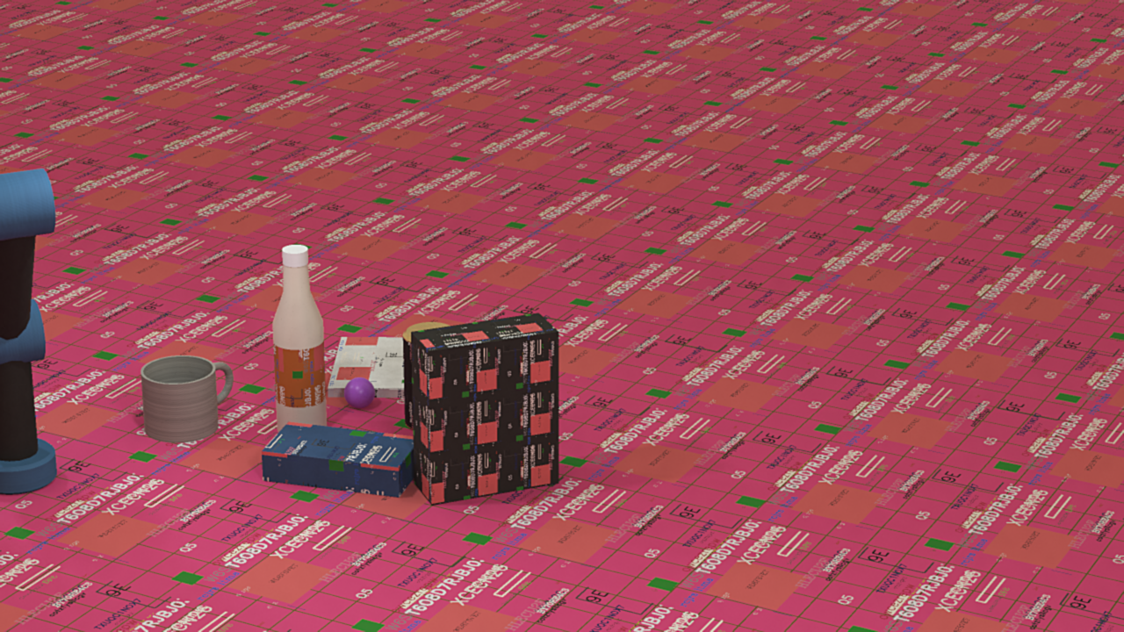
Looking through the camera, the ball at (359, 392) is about 10.5 ft away.
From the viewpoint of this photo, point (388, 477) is 9.8 ft away.
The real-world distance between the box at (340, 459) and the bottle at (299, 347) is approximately 0.6 ft.
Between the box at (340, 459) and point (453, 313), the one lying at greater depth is point (453, 313).
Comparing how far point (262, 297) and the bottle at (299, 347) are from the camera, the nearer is the bottle at (299, 347).
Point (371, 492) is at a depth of 9.8 ft.
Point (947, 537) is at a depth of 9.5 ft.
